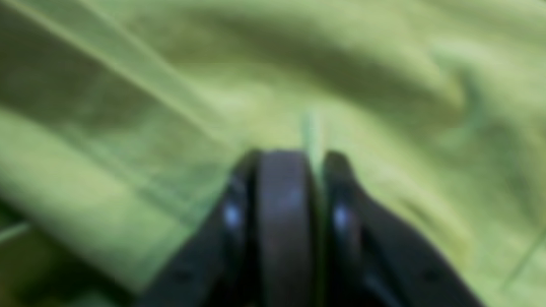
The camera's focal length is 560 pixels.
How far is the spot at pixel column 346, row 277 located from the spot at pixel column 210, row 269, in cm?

That's roughly 2.2 centimeters.

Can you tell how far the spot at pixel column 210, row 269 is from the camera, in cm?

About 8.4 centimeters from the camera.

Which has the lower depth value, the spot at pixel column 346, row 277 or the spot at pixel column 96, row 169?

It looks like the spot at pixel column 346, row 277 is nearer.

